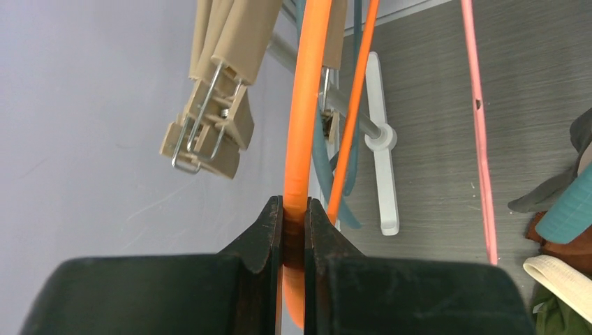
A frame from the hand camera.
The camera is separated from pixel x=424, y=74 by 587 millimeters.
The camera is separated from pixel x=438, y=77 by 572 millimeters.
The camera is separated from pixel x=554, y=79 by 474 millimeters.
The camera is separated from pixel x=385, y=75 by 632 millimeters.
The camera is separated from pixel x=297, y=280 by 116 millimeters.
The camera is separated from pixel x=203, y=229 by 407 millimeters.
